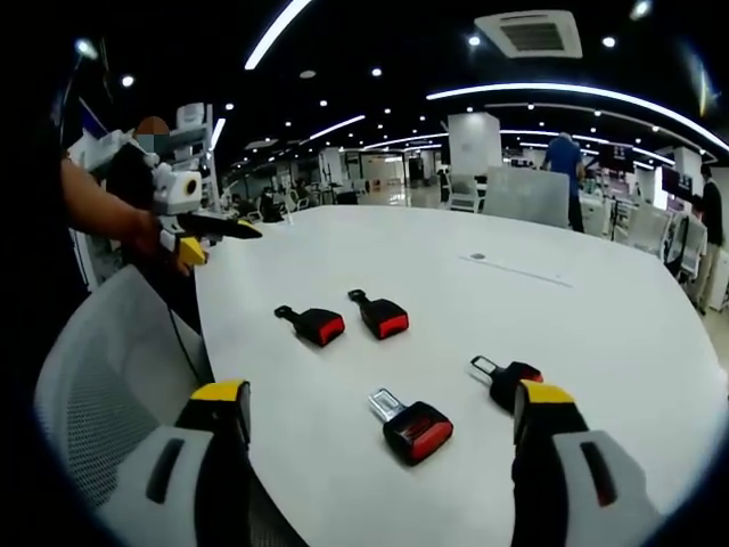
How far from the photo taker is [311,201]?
212.47 inches

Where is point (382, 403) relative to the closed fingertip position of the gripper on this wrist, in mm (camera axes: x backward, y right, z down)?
(-99, 6, 67)

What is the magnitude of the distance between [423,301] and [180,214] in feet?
1.389

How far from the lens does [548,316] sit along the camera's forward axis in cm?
31.5

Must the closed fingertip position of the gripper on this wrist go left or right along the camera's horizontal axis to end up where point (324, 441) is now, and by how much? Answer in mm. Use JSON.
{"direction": "left", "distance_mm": 50}

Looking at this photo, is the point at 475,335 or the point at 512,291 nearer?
the point at 475,335

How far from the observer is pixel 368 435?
191mm

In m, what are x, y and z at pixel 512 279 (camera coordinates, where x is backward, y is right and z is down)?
(-0.440, 0.290, 0.002)

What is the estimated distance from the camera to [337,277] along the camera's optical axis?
536mm

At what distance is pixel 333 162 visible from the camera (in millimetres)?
5873

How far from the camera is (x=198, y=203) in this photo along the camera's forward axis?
0.971 ft

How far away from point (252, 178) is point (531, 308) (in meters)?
6.765

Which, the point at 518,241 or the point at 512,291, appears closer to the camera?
the point at 512,291

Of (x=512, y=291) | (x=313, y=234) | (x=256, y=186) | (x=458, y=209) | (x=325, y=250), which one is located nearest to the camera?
(x=512, y=291)

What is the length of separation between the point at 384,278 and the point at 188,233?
380 millimetres

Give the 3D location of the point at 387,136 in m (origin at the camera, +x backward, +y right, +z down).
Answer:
(-5.742, 0.418, -3.899)

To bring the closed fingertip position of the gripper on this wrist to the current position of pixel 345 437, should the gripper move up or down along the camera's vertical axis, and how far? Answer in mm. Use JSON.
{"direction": "down", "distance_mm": 88}

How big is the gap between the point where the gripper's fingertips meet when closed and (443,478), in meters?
0.118

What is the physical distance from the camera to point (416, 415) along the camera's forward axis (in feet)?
0.599

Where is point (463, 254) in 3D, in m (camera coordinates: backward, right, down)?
(-0.592, 0.235, -0.063)

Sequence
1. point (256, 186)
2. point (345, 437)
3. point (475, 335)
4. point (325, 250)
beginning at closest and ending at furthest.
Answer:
point (345, 437) < point (475, 335) < point (325, 250) < point (256, 186)

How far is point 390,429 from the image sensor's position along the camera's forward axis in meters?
0.175

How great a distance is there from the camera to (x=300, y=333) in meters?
0.346

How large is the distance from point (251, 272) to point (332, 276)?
267 mm

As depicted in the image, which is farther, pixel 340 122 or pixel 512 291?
pixel 340 122

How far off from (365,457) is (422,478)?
0.054 m

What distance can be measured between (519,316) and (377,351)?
0.233 metres
